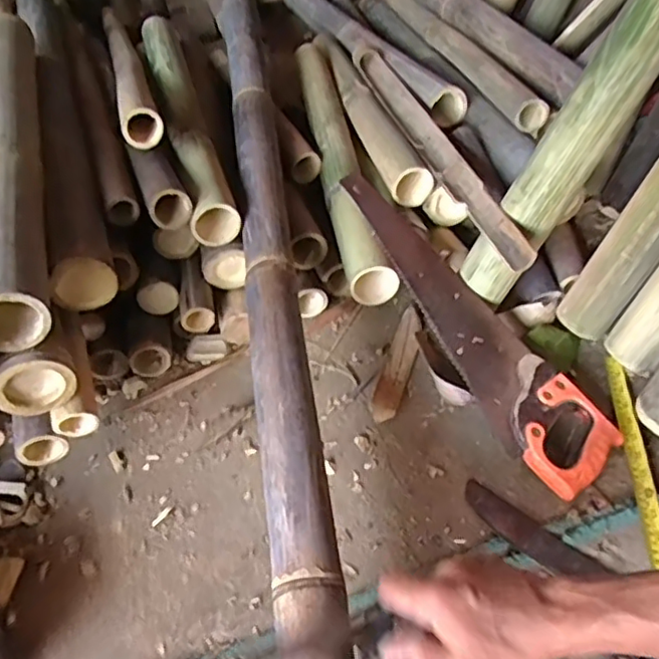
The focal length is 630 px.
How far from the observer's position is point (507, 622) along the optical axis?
0.470 m

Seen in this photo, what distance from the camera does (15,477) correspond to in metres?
0.738

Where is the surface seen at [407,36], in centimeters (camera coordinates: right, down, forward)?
(16.6, -62.3, 133.6)

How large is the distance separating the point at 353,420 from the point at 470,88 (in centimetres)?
64.6

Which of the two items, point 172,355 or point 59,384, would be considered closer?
point 59,384

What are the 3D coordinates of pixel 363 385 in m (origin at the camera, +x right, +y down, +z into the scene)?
(0.044, 0.073, 0.818)

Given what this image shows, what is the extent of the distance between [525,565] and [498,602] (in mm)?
171

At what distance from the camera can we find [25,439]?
0.671m

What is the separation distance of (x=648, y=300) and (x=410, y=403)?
306mm

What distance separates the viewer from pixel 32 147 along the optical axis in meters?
0.758

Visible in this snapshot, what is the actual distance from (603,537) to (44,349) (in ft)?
1.953

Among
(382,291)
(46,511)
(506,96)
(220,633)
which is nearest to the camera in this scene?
(220,633)

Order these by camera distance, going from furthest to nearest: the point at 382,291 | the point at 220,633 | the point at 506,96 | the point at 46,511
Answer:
the point at 506,96, the point at 382,291, the point at 46,511, the point at 220,633

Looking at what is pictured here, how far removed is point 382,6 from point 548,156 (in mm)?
972

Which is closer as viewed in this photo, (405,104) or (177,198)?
(177,198)

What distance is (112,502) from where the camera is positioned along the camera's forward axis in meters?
0.719

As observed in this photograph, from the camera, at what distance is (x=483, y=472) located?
720 millimetres

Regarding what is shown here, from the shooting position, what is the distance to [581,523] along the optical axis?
661 mm

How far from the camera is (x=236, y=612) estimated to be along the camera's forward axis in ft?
2.065

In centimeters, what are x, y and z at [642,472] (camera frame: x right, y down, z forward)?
(34.2, 15.7, 68.8)

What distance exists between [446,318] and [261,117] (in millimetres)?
431

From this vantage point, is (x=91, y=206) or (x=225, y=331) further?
(x=225, y=331)

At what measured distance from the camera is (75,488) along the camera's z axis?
28.90 inches
